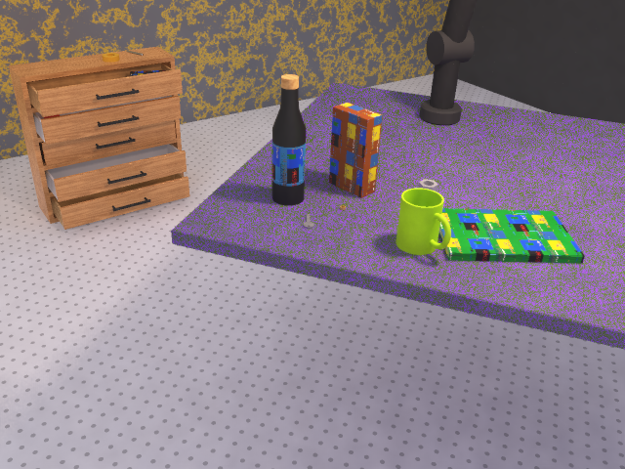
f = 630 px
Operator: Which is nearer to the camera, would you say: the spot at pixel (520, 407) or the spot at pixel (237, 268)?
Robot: the spot at pixel (520, 407)
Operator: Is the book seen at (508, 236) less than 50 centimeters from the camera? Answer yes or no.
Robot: no
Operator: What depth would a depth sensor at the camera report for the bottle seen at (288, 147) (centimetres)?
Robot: roughly 109 centimeters
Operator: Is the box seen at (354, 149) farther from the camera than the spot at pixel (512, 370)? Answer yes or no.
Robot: no
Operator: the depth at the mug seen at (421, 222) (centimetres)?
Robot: roughly 99 centimeters
